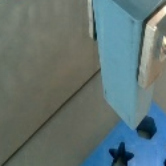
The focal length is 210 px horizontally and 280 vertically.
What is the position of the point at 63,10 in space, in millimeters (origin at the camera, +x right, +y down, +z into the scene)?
(-43, -122, 480)

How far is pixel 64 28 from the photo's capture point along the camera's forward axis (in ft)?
1.585

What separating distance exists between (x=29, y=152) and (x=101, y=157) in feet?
0.529

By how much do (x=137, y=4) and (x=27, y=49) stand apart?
365 mm

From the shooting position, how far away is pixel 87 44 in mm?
510

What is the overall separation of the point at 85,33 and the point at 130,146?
0.235m

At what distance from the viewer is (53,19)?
472 mm

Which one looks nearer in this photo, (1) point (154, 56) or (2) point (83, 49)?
(1) point (154, 56)

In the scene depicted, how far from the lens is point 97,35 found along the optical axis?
0.505ft

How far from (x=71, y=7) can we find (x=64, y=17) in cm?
2.5

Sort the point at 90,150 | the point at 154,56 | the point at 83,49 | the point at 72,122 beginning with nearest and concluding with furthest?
the point at 154,56, the point at 90,150, the point at 72,122, the point at 83,49

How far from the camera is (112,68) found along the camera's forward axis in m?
0.158

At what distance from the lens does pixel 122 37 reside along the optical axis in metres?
0.127

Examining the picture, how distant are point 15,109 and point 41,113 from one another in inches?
2.16

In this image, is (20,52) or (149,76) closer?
(149,76)

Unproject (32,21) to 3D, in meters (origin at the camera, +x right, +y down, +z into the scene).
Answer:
(-0.103, -0.095, 0.453)

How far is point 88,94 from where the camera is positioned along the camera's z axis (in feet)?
1.644

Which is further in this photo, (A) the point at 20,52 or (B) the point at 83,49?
(B) the point at 83,49

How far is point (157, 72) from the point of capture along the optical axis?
0.134 meters

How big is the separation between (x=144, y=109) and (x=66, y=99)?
328mm

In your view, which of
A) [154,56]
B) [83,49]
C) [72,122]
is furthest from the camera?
[83,49]

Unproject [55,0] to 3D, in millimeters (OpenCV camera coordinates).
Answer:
(-59, -135, 472)

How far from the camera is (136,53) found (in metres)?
0.124
